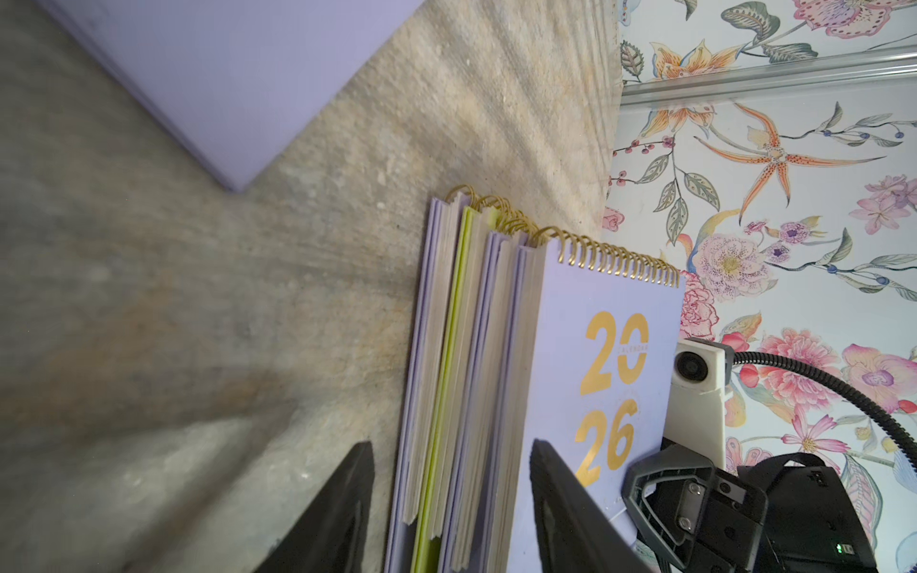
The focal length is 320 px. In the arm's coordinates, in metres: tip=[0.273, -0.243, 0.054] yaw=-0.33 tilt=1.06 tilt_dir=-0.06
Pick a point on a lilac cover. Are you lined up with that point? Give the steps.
Lilac cover: pixel (233, 70)
Where the gripper would land, going straight down: (350, 413)
Gap right in the picture: about -0.026 m
Gap up in the picture: about 0.097 m
Picture right, in the arm's axes = (cos(yaw), sin(yaw)) = (cos(-0.33), sin(-0.33)) = (0.946, -0.324)
Picture up, in the arm's axes = (-sin(yaw), cos(yaw)) = (0.324, 0.946)
Move = gap right * picture right + gap up * picture up = -0.026 * (0.946, -0.324) + 0.097 * (0.324, 0.946) = (0.007, 0.100) m
Target = tip + move = (0.273, -0.243) + (0.007, 0.100) = (0.280, -0.143) m
Length of the move = sqrt(0.007^2 + 0.100^2) = 0.100 m
Lined up (within 0.02 m)? 0.100 >= 0.02, so no
